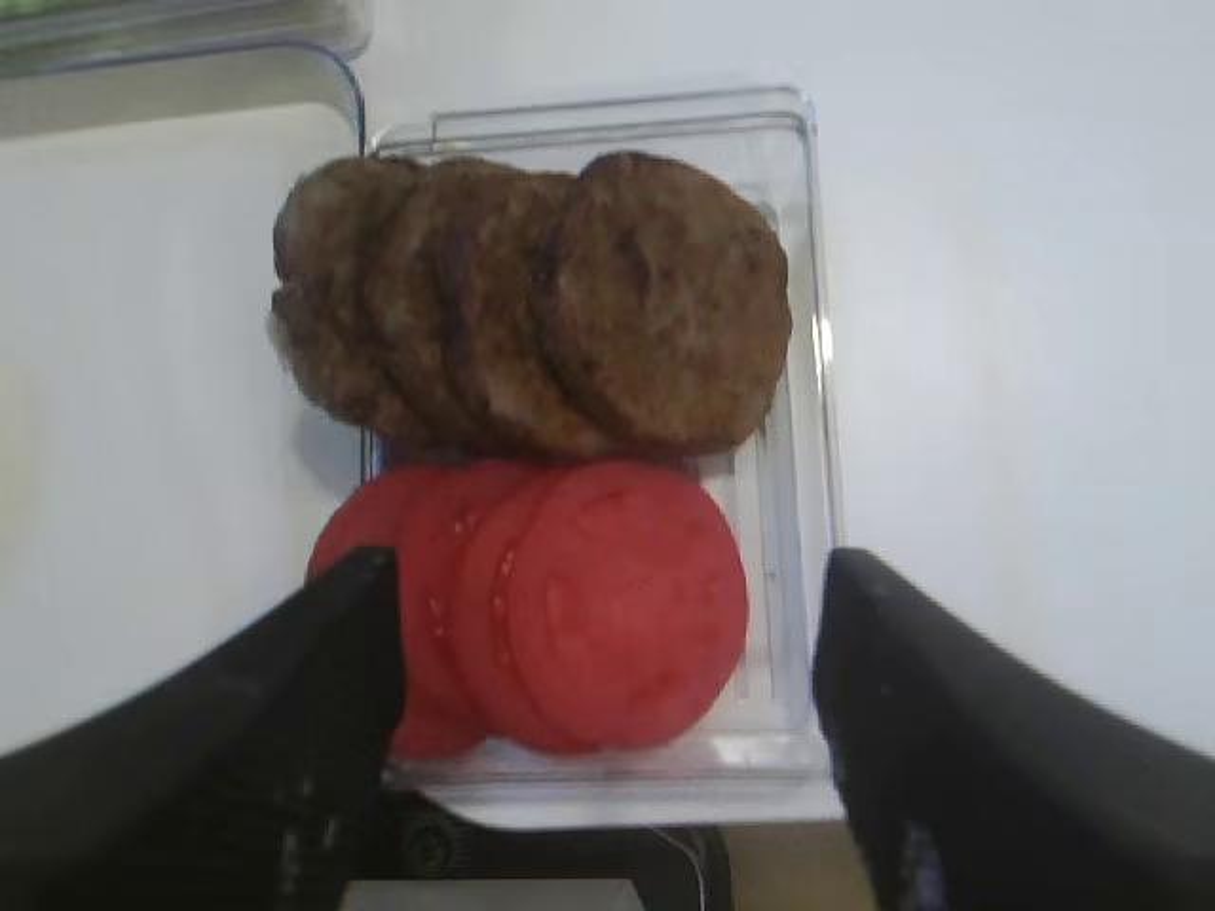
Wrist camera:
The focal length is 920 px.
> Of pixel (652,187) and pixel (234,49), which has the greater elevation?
pixel (652,187)
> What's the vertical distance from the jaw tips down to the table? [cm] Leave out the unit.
17.6
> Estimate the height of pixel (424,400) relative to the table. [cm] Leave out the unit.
6.0
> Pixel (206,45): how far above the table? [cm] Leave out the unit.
2.8
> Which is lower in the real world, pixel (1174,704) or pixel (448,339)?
pixel (1174,704)
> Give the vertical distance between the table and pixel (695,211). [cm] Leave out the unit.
3.7
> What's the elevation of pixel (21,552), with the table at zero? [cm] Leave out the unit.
0.0
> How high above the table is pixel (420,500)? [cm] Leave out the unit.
5.2
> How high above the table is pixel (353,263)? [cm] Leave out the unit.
7.0
